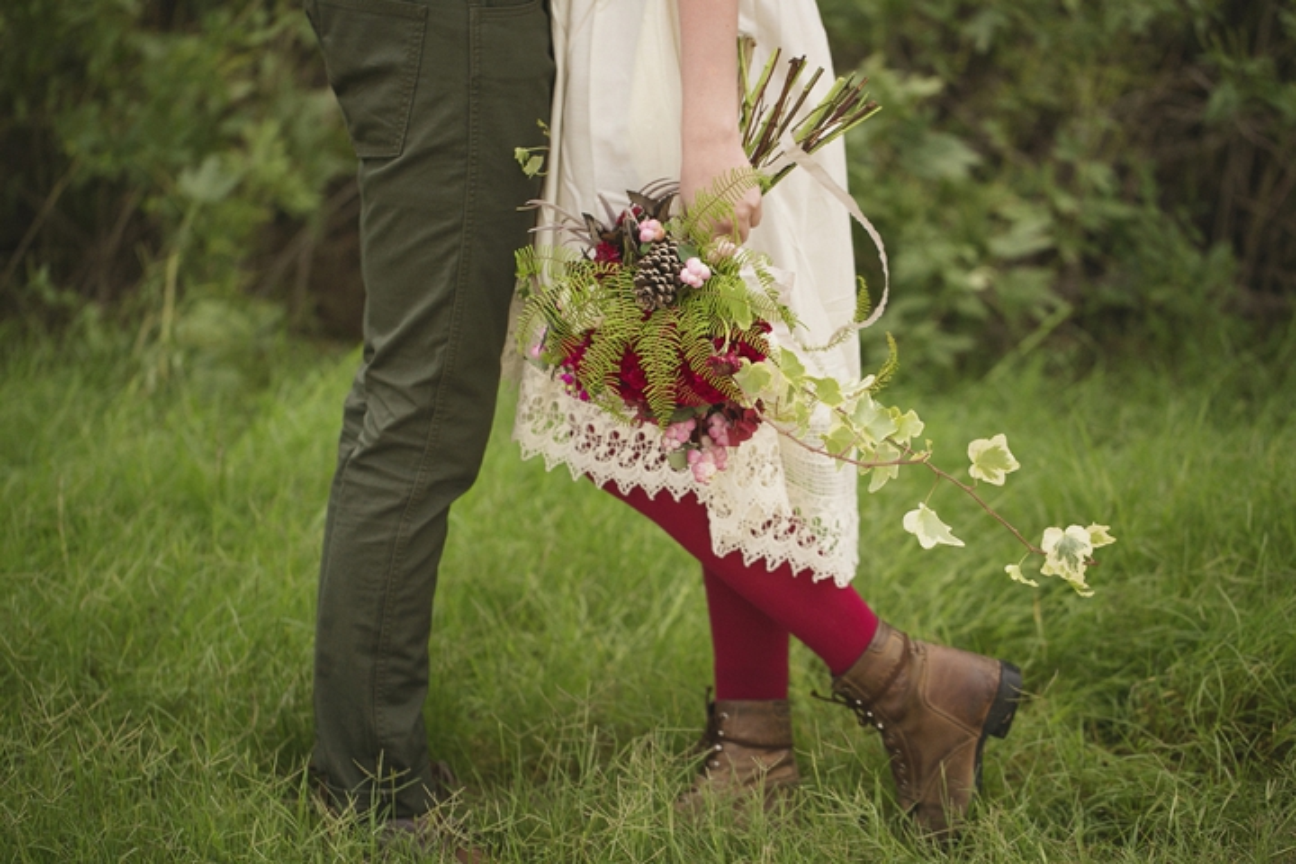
* **width of the bouquet at <722, 323>:** 0.42 m
* **sensor-to-brown leather boot at <931, 719> distance:** 1.99 m
* **length of the bouquet at <722, 323>:** 0.74 m
* **depth reading for the ribbon at <855, 215>:** 1.79 m
